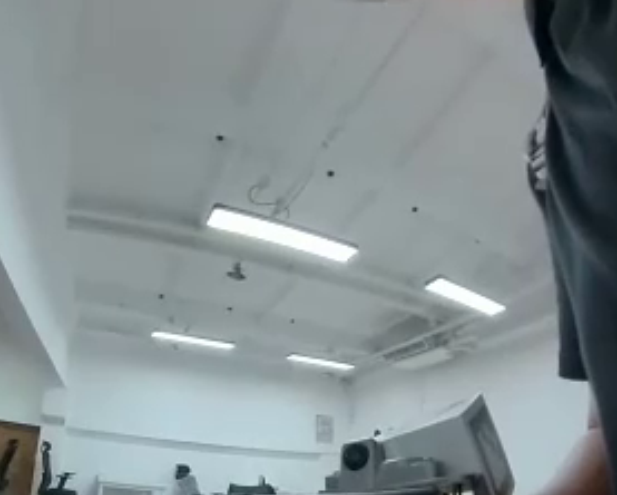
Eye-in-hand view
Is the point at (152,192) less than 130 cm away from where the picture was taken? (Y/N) N
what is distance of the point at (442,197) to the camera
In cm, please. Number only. 376.8
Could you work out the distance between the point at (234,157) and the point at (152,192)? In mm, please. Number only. 871
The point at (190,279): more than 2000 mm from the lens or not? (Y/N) Y
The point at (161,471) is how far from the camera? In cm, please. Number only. 425.8
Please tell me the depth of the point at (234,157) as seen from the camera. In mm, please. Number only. 3038
